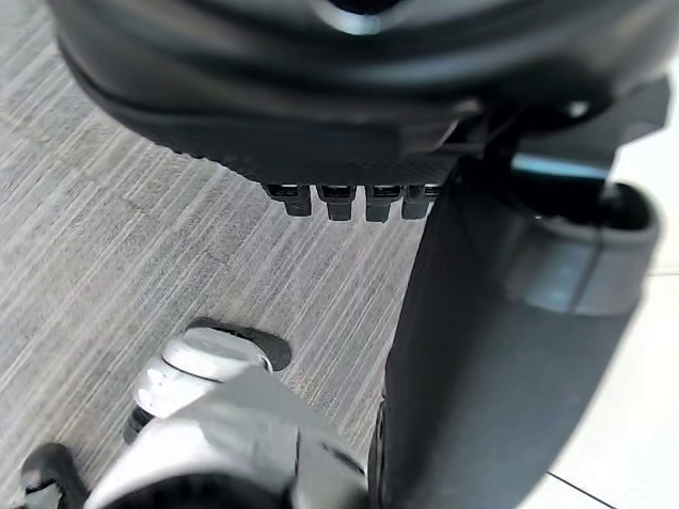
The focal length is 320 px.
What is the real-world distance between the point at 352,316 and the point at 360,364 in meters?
0.11

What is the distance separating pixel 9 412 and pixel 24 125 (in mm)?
440

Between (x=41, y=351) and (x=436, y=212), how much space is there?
67.3cm

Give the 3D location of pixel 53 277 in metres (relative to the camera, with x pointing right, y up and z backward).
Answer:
(-0.444, -0.037, -0.517)

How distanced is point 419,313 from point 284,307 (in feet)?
1.93

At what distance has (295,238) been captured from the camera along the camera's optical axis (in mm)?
645

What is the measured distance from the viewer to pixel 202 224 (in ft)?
1.94

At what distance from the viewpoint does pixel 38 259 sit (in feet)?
1.68

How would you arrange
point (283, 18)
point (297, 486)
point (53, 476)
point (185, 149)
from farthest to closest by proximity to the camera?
point (53, 476) > point (297, 486) > point (185, 149) > point (283, 18)

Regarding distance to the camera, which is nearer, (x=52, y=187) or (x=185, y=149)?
(x=185, y=149)

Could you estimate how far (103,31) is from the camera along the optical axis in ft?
0.15

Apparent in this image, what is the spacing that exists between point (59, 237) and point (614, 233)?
67.6 centimetres

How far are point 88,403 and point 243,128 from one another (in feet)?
2.16

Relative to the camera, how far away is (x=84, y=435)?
518mm

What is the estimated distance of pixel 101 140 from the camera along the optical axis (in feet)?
1.80

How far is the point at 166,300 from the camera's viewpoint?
0.57 meters

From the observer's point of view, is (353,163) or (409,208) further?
(409,208)

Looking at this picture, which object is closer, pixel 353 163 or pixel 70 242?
pixel 353 163

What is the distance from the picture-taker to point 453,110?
0.164 feet

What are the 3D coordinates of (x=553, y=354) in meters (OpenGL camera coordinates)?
(0.033, -0.015, -0.047)

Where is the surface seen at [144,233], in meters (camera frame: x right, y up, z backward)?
(-0.329, 0.036, -0.562)

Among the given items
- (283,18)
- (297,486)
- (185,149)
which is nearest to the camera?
(283,18)

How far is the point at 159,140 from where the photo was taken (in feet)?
0.22
